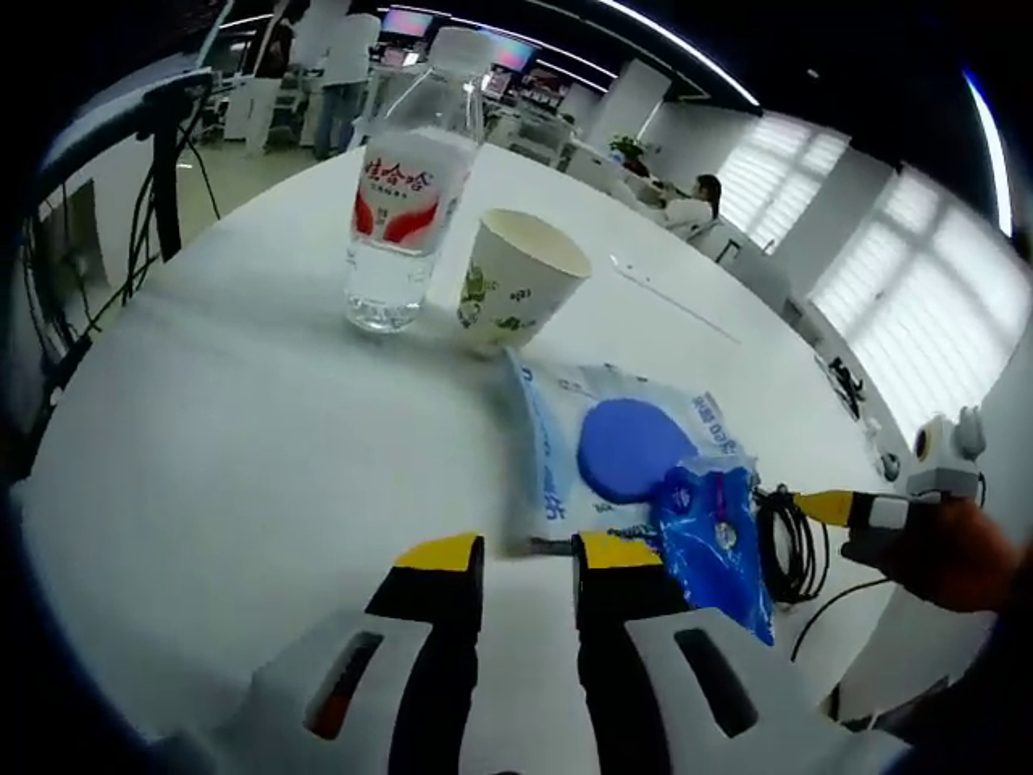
The paper cup near [525, 270] is roughly 0.060m across.
Looking through the camera, the smaller blue tissue packet near [701, 517] is about 0.186m away.
The actual distance between the smaller blue tissue packet near [701, 517] and the paper cup near [525, 270] is close to 0.183m.
